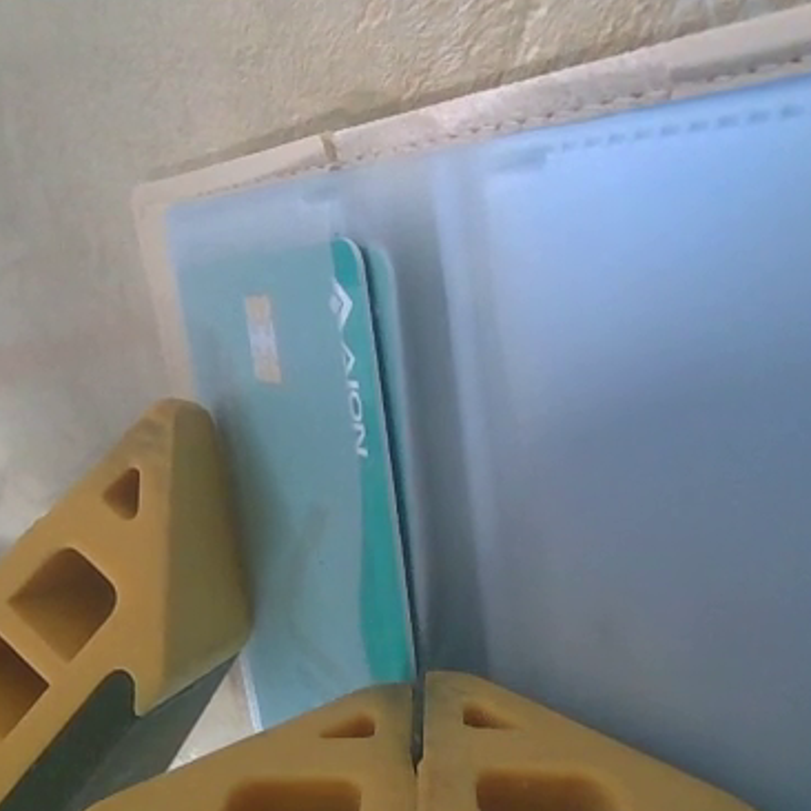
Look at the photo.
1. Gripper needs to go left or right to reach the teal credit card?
I'm going with left.
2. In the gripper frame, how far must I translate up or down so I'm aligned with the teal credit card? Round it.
It's 1 inch up.
